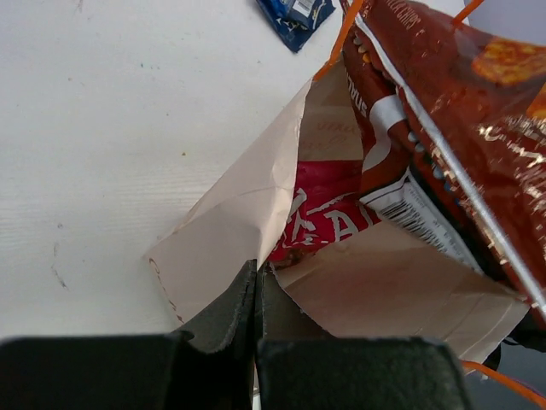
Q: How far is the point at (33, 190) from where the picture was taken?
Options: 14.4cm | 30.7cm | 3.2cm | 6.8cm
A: 30.7cm
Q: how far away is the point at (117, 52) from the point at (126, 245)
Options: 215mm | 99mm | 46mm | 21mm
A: 215mm
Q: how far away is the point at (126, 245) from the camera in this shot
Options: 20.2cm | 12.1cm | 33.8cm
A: 33.8cm
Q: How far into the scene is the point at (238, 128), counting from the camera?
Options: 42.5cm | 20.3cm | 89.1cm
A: 42.5cm
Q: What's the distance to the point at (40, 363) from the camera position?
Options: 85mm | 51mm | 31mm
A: 31mm
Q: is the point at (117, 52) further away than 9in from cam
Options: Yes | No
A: Yes
